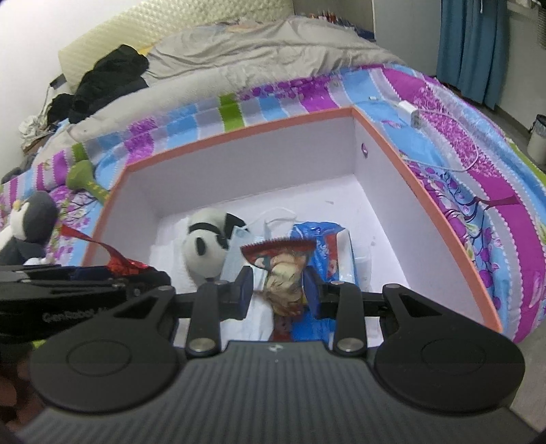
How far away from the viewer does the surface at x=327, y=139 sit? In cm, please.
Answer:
roughly 33.4 centimetres
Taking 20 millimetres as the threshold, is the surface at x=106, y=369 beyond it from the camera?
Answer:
yes
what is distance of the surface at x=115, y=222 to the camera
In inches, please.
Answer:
roughly 11.0 inches
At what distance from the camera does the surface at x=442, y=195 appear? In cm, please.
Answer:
roughly 26.5 centimetres
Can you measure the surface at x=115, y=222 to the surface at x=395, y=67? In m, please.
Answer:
roughly 0.768 metres
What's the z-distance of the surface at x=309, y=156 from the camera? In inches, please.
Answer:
roughly 13.8 inches
